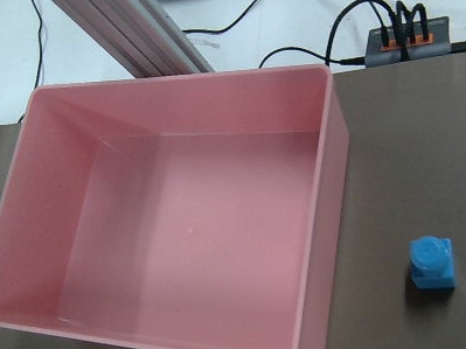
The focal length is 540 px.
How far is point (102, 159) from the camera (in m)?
0.629
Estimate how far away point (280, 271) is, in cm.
50.3
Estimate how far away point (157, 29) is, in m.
0.465
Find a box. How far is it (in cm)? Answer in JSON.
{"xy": [314, 239], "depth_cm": 40.9}
